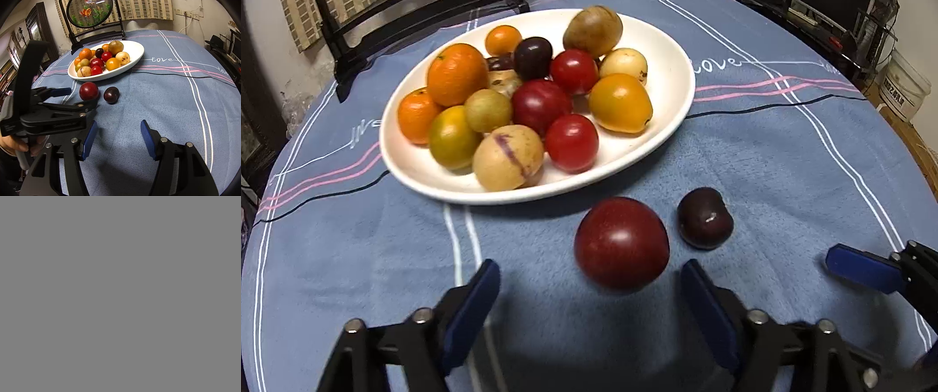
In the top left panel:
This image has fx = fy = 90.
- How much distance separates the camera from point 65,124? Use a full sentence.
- Measured from the camera, point 65,124 is 3.7 inches away.
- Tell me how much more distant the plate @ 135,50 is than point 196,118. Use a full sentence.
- The distance from the camera to the plate @ 135,50 exceeds that to point 196,118 by 6.4 inches.
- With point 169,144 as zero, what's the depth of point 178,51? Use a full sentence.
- The offset in depth of point 178,51 relative to point 169,144 is 7.2 inches.
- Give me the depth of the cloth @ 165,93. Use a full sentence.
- The depth of the cloth @ 165,93 is 6.4 inches.
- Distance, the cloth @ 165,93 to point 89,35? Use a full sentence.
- Going straight from the cloth @ 165,93 to point 89,35 covers 52.9 inches.
